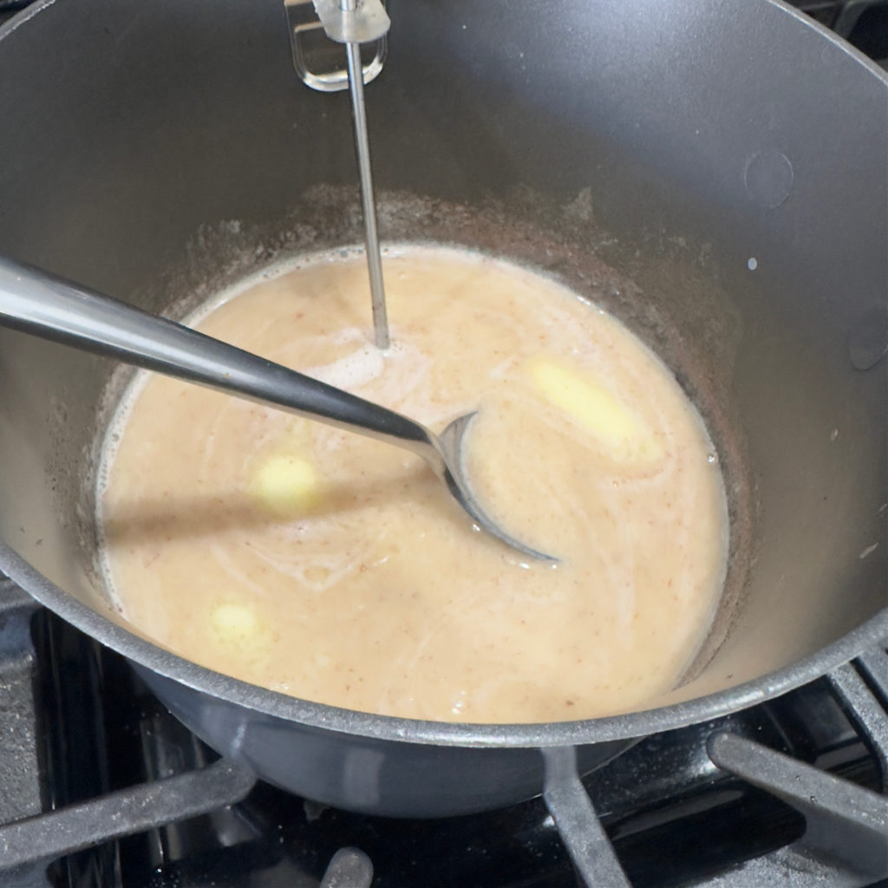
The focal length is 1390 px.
the yellow butter piece seen at (x=596, y=411) size along longest axis: 45 millimeters
depth at the yellow butter piece seen at (x=596, y=411): 391 millimeters
